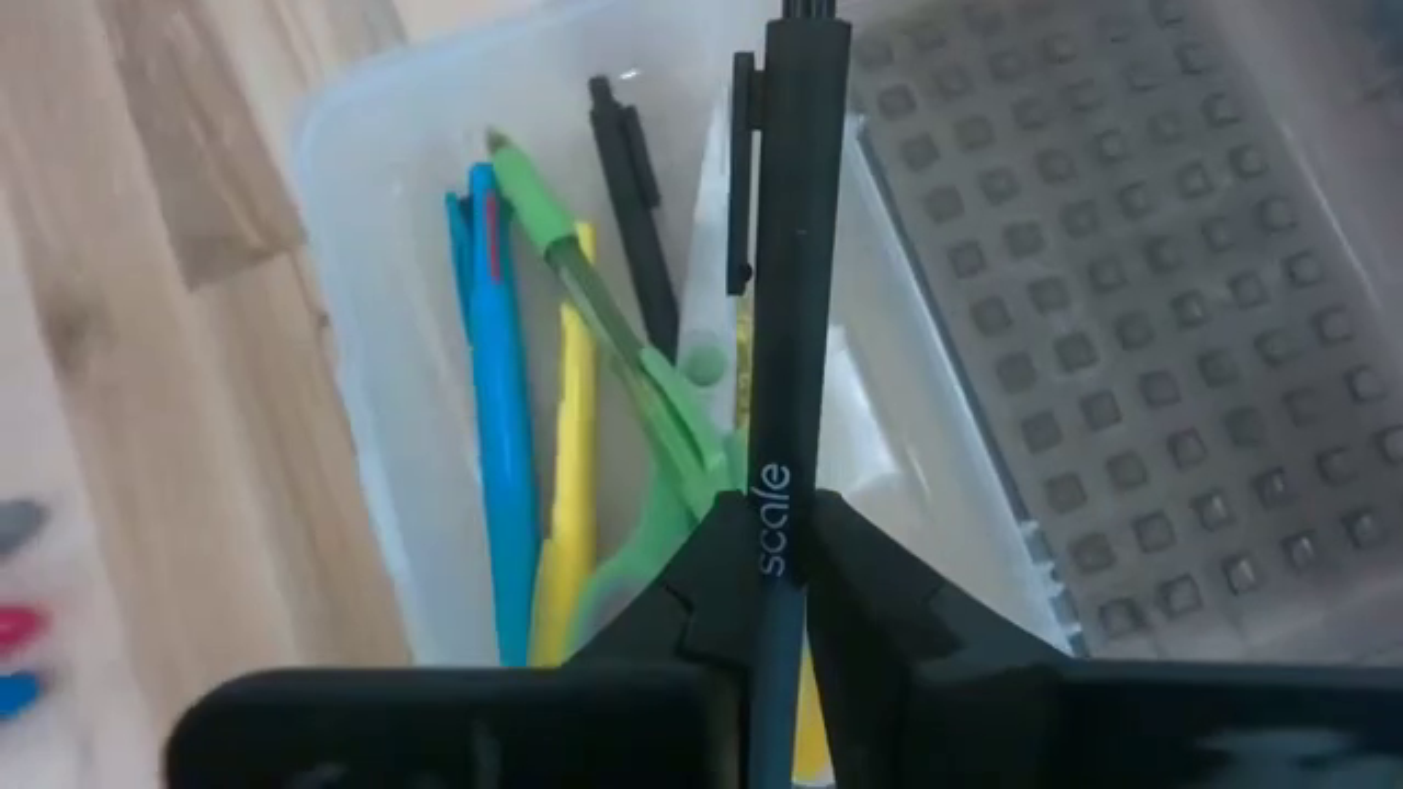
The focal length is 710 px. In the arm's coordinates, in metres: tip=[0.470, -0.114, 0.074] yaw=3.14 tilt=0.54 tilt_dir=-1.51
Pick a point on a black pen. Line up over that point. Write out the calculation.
Black pen: at (621, 141)
Where the gripper would land: (756, 522)
Error right in the image: about -0.037 m
Error up in the image: about 0.106 m
Image right, in the arm's axes = (cos(yaw), sin(yaw)) = (cos(3.14), sin(3.14)) = (-1.000, 0.002)
Image up, in the arm's axes = (-sin(yaw), cos(yaw)) = (-0.002, -1.000)
Move = error right * image right + error up * image up = -0.037 * (-1.000, 0.002) + 0.106 * (-0.002, -1.000) = (0.037, -0.106) m
New position = tip + move = (0.470, -0.114) + (0.037, -0.106) = (0.507, -0.220) m
Distance to move = sqrt(0.037^2 + (-0.106)^2) = 0.112 m
Already lined up (within 0.02 m)? 0.112 >= 0.02, so no
